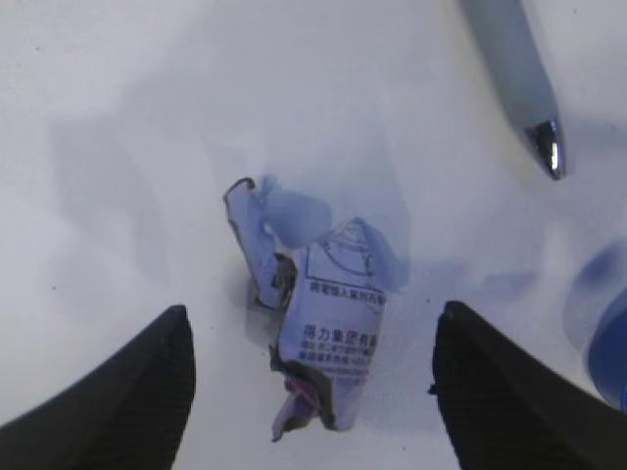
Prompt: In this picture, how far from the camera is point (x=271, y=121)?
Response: ~0.126 metres

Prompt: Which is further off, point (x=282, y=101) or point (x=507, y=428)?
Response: Point (x=282, y=101)

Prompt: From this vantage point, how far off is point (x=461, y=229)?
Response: ~0.132 metres

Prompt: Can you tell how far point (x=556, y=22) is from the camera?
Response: ~0.117 metres

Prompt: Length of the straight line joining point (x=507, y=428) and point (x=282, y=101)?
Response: ~0.088 metres

